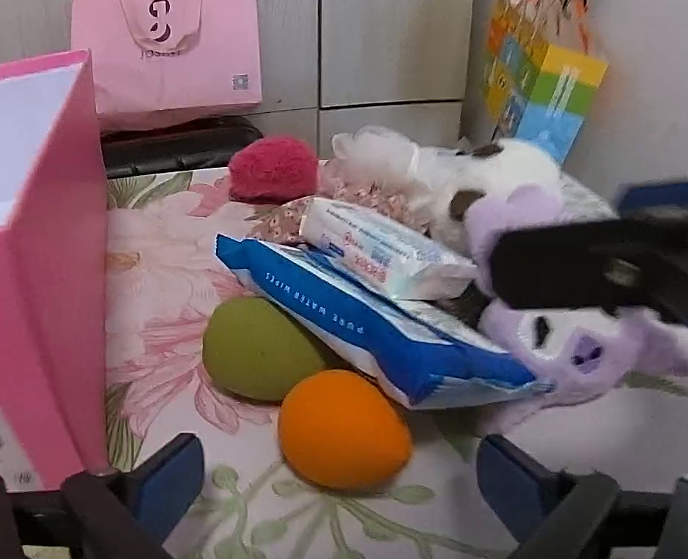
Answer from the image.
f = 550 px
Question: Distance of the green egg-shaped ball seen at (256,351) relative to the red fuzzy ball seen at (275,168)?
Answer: Close to 0.186 metres.

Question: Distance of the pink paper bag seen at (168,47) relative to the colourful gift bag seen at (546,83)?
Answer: Close to 0.595 metres.

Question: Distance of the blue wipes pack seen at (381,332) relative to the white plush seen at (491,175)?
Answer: Close to 0.136 metres.

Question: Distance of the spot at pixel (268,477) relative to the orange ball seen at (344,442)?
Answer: Close to 0.040 metres.

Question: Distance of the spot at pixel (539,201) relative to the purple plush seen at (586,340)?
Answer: Close to 0.072 metres.

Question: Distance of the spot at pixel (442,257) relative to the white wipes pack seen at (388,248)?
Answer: Close to 0.024 metres.

